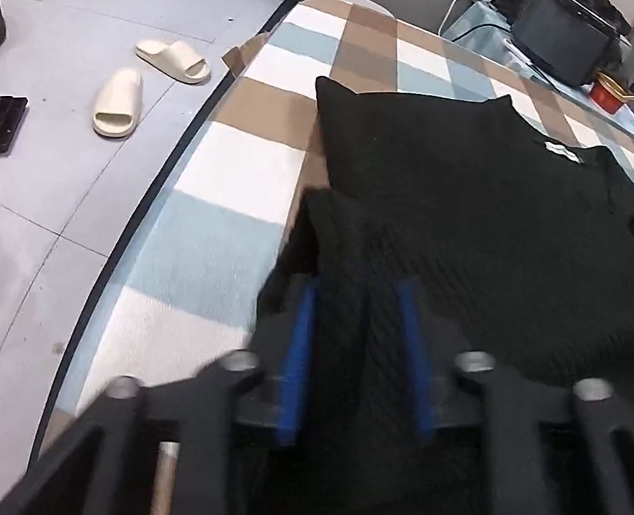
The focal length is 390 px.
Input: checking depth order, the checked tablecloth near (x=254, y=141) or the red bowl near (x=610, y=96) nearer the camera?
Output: checked tablecloth
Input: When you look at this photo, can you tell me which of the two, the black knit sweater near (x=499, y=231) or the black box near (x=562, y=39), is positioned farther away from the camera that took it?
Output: black box
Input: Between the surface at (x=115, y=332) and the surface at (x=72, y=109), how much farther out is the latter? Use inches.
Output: 30.7
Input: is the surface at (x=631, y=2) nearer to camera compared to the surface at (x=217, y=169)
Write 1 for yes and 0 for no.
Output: 0
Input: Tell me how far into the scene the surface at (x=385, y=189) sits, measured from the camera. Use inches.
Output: 10.3
